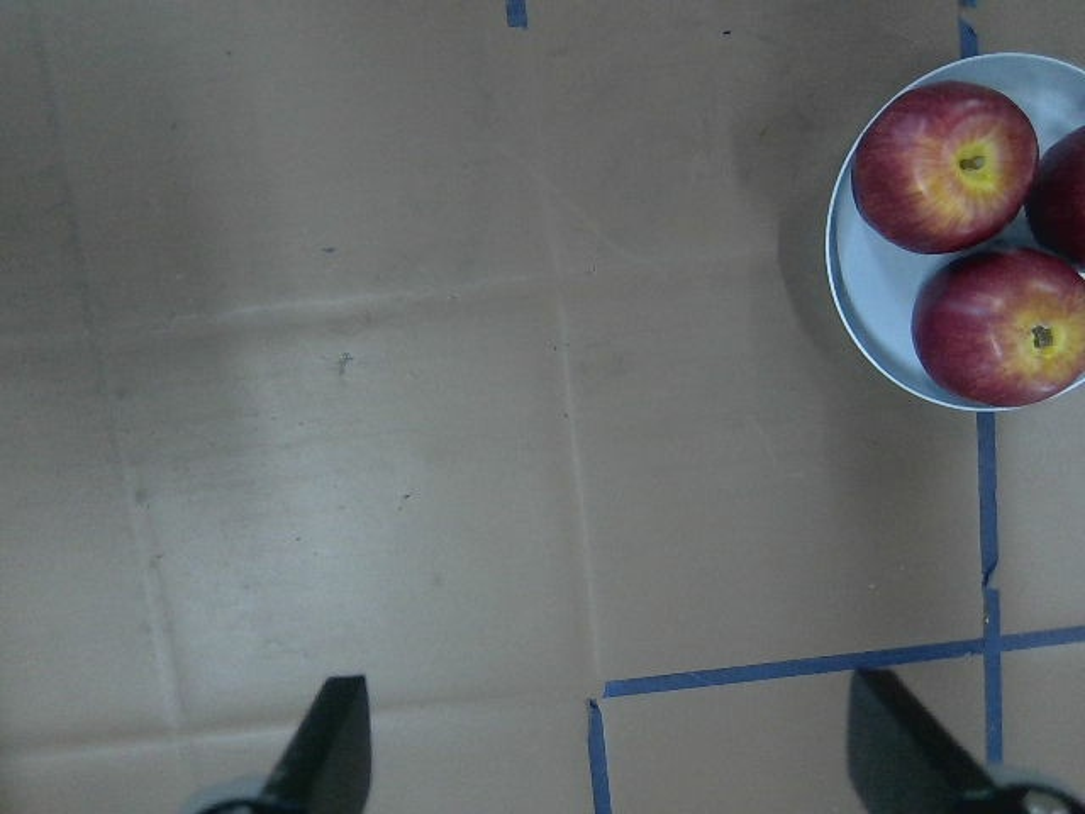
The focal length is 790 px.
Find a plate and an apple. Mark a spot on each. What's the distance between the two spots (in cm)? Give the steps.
Plate: at (875, 278), depth ≈ 42.0 cm
Apple: at (946, 160), depth ≈ 35.1 cm
Difference across the image ≈ 4.2 cm
Depth difference = 42.0 − 35.1 = 6.9 cm
Total distance = √(difference across the image² + depth difference²) = √(4.2² + 6.9²) = 8.1 cm
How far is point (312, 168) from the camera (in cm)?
41.4
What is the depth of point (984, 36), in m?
0.411
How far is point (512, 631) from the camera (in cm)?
45.1
